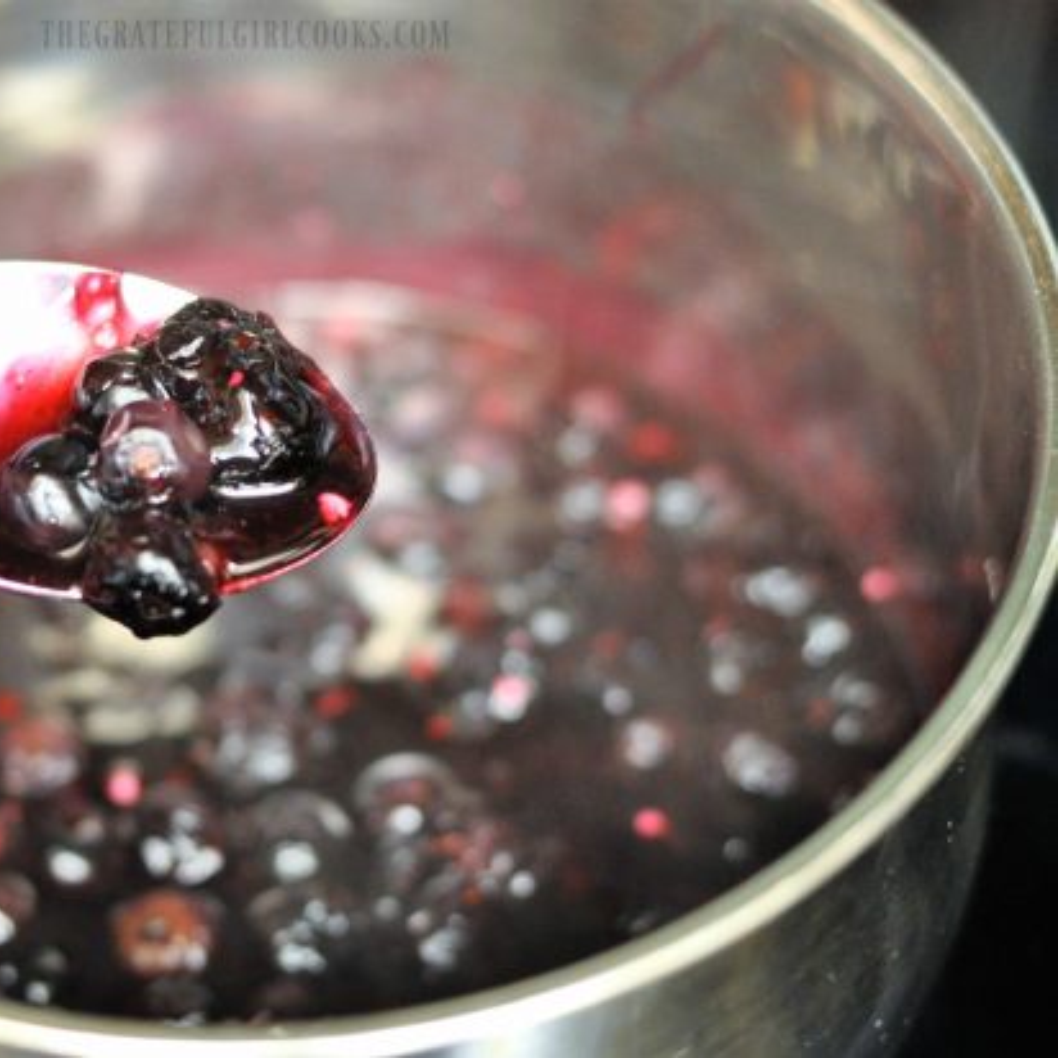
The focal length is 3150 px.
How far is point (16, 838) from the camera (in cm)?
35.5
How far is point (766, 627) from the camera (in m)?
0.375
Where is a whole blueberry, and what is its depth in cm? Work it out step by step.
Location: (147, 573)
Opposite edges: (93, 535), (204, 617)
Apparent size = √((204 − 93)² + (617 − 535)²) = 138 px
Actual size ≈ 1.3 cm
Depth = focal length × actual size / apparent size = 3150 × 1.3 / 138 = 29.7 cm
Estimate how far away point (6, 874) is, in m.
0.352
